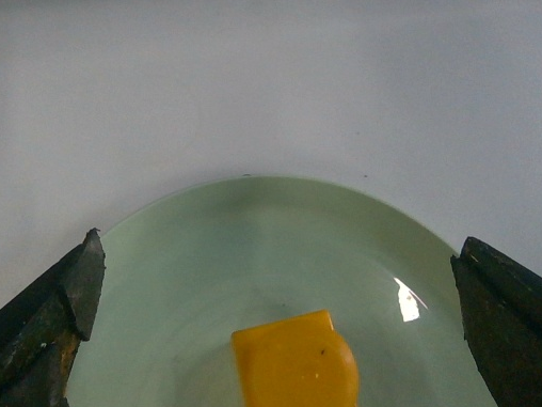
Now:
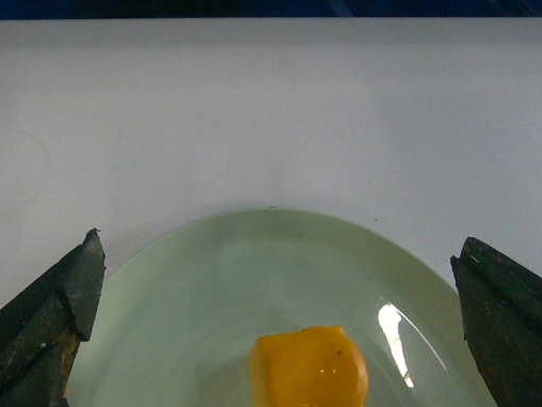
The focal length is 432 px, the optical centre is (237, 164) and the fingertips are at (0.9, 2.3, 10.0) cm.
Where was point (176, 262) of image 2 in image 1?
[144, 244]
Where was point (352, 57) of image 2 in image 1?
out of view
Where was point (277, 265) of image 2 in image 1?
[259, 238]
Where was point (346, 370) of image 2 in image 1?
[331, 371]
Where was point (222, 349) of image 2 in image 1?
[202, 338]
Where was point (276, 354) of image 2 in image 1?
[254, 353]
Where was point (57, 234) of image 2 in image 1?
[9, 224]
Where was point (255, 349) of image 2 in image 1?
[231, 345]
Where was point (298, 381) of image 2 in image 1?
[278, 387]
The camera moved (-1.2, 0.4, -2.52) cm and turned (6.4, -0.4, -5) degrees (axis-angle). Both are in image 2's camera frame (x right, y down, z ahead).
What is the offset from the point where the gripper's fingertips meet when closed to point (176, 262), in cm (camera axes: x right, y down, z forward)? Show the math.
Same point in image 1: (144, 244)
Lens distortion: small
Without the rotation = (144, 244) rotated by (-6.4, 0.4, 5) degrees = (136, 286)
Disparity in x = 136 - 176 = -40 px
Pixels from centre = 136 - 237 = -101 px
Depth = (focal length * move right - pixels from centre * move ahead) / disparity = (432 * (-1.2) - (-101) * (-2.52)) / (-40) = (-518.4 - 254.52) / (-40) = -772.92 / (-40) = 19.3 cm
Right of the camera = (x - centre x) * depth / focal length = (176 - 237) * 19.3 / 432 = -2.7 cm
Down from the camera = (y - centre y) * depth / focal length = (262 - 164) * 19.3 / 432 = 4.4 cm
From the fingertips = (right, down, depth) - fingertips = (-2.7, 4.4, 19.3) - (0.9, 2.3, 10.0) = (-3.6, 2.1, 9.3) cm
Between the fingers? no
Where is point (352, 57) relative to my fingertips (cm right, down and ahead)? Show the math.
Same point in image 1: out of view, so can't triangulate
Estimated depth: about 29.9 cm
Right of the camera = (x - centre x) * depth / focal length = (352 - 237) * 29.9 / 432 = 8.0 cm
Down from the camera = (y - centre y) * depth / focal length = (57 - 164) * 29.9 / 432 = -7.4 cm
From the fingertips = (right, down, depth) - fingertips = (8.0, -7.4, 29.9) - (0.9, 2.3, 10.0) = (7.1, -9.7, 19.9) cm
Between the fingers? no
